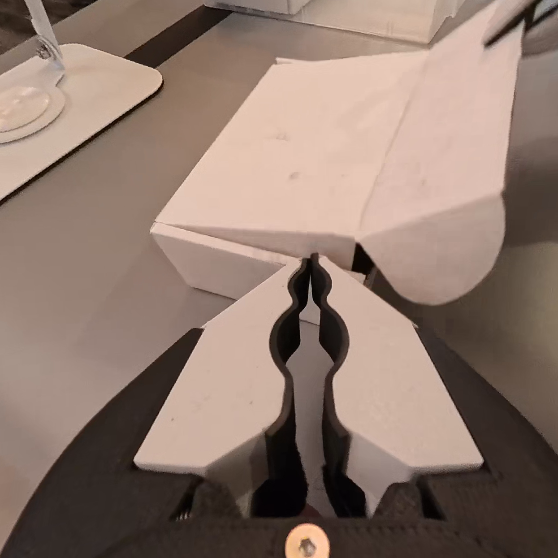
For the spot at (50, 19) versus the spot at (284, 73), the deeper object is the spot at (50, 19).
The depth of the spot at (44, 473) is 175 millimetres.
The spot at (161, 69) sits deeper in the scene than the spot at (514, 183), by 143 millimetres.
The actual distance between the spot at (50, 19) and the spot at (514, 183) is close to 3150 millimetres.
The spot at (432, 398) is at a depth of 72 millimetres.
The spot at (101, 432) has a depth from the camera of 71 millimetres.
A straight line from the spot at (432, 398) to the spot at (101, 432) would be 66 millimetres long.
